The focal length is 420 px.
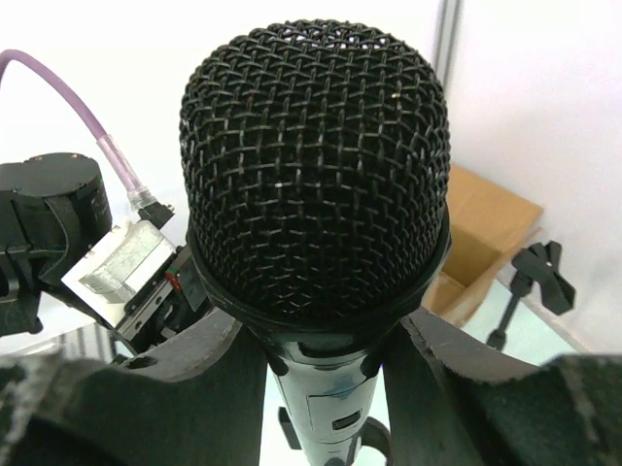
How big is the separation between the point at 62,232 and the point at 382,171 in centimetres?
28.3

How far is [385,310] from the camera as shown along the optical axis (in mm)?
77

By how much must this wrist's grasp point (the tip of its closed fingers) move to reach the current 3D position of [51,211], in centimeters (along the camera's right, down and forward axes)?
(-17.1, -3.2, 12.2)

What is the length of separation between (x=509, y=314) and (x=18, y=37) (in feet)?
2.233

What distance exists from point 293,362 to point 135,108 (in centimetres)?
59.6

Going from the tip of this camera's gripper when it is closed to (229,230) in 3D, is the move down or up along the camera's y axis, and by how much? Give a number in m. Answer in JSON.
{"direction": "up", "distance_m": 0.018}

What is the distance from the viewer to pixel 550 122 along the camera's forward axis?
63.1cm

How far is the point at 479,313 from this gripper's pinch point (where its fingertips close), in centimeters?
70.2

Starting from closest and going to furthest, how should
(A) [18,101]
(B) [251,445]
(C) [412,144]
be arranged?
(C) [412,144] < (B) [251,445] < (A) [18,101]

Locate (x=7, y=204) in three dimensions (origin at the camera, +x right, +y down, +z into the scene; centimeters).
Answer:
(-19.2, -1.8, 27.0)

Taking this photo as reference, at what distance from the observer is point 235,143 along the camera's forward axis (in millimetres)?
63

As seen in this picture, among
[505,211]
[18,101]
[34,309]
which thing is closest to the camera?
[34,309]

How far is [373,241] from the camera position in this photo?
0.069 meters

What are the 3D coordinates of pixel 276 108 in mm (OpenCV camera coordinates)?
(-5, -18, 62)

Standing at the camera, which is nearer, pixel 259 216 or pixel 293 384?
pixel 259 216

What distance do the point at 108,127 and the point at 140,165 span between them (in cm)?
7.4

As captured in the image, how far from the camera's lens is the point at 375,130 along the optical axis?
0.062 m

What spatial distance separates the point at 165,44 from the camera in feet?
1.867

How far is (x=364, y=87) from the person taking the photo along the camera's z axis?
0.064m

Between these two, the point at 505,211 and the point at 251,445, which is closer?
the point at 251,445

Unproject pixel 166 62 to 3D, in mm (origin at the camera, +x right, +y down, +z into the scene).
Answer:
(-199, -236, 583)

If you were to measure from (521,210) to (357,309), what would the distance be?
73.0 centimetres

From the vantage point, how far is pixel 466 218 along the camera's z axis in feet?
2.492

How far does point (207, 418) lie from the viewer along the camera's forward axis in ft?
0.210

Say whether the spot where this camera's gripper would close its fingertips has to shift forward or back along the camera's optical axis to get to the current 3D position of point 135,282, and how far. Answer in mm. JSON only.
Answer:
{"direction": "forward", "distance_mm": 77}

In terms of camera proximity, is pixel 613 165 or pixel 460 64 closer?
pixel 613 165
